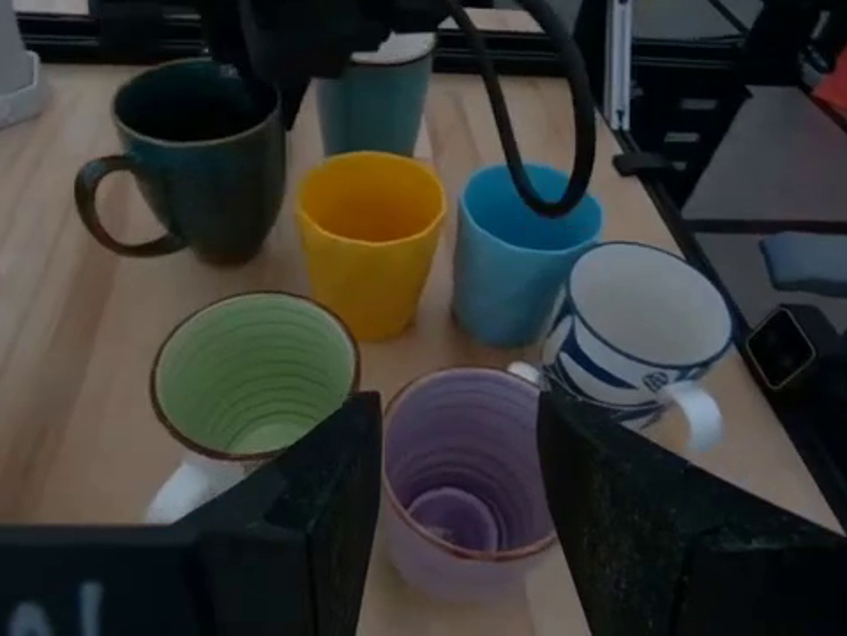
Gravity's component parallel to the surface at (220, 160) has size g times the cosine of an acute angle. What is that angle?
around 3 degrees
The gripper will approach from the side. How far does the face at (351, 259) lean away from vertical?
around 6 degrees
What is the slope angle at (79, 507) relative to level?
around 0 degrees
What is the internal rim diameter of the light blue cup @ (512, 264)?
around 8 centimeters
